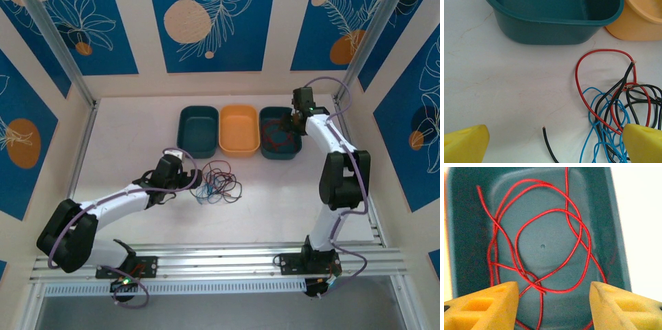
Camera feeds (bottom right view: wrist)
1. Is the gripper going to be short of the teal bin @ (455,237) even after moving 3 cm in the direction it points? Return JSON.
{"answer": true}
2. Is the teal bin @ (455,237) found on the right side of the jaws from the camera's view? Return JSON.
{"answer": false}
